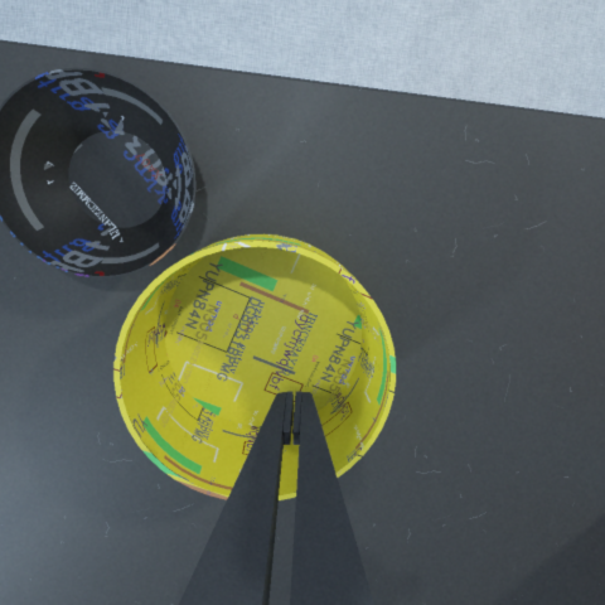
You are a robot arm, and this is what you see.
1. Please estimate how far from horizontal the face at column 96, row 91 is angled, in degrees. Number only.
59
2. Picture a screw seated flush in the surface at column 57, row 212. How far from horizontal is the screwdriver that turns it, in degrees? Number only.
36
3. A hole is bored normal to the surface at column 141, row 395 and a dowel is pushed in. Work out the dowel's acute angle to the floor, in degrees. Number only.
1
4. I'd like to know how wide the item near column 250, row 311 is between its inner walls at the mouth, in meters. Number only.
0.135
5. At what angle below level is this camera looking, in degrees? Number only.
77
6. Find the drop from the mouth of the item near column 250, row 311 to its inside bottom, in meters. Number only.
0.072
